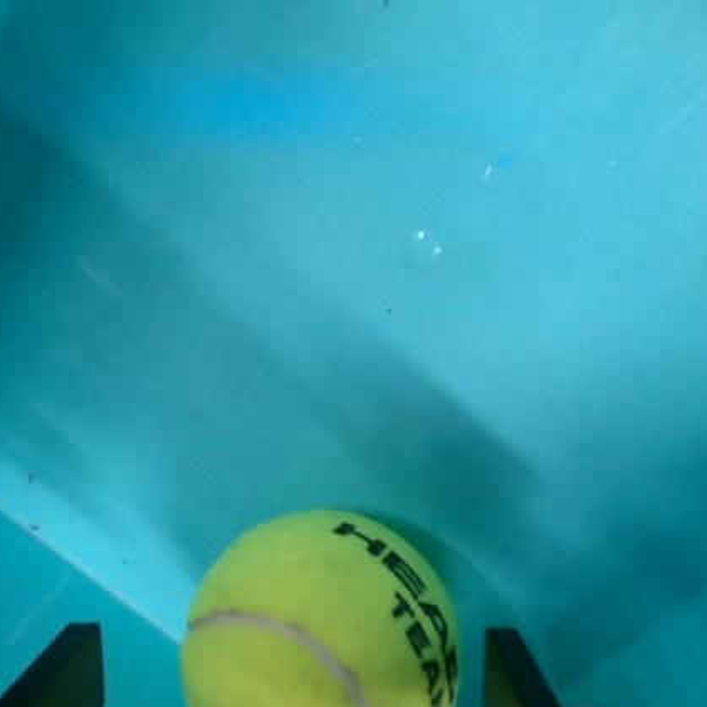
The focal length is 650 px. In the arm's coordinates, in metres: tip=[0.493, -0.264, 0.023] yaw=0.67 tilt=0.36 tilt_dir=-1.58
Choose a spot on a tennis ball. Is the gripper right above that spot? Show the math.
Tennis ball: pixel (321, 650)
Spot straight below the gripper: (298, 642)
Gap right in the picture ≈ 0.013 m
Gap up in the picture ≈ 0.025 m
Picture right, in the arm's axes = (cos(yaw), sin(yaw)) = (cos(0.67), sin(0.67)) = (0.784, 0.621)
Picture up, in the arm's axes = (-sin(yaw), cos(yaw)) = (-0.621, 0.784)
Move = gap right * picture right + gap up * picture up = 0.013 * (0.784, 0.621) + 0.025 * (-0.621, 0.784) = (-0.005, 0.028) m
New position = tip + move = (0.493, -0.264) + (-0.005, 0.028) = (0.488, -0.236) m
Distance to move = sqrt((-0.005)^2 + 0.028^2) = 0.028 m
Lined up (within 0.02 m)? 0.028 >= 0.02, so no
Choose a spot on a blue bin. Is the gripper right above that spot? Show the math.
Blue bin: pixel (499, 277)
Spot straight below the gripper: (298, 642)
Gap right in the picture ≈ 0.042 m
Gap up in the picture ≈ 0.089 m
Picture right, in the arm's axes = (cos(yaw), sin(yaw)) = (cos(0.67), sin(0.67)) = (0.784, 0.621)
Picture up, in the arm's axes = (-sin(yaw), cos(yaw)) = (-0.621, 0.784)
Move = gap right * picture right + gap up * picture up = 0.042 * (0.784, 0.621) + 0.089 * (-0.621, 0.784) = (-0.022, 0.096) m
New position = tip + move = (0.493, -0.264) + (-0.022, 0.096) = (0.471, -0.168) m
Distance to move = sqrt((-0.022)^2 + 0.096^2) = 0.098 m
Lined up (within 0.02 m)? 0.098 >= 0.02, so no
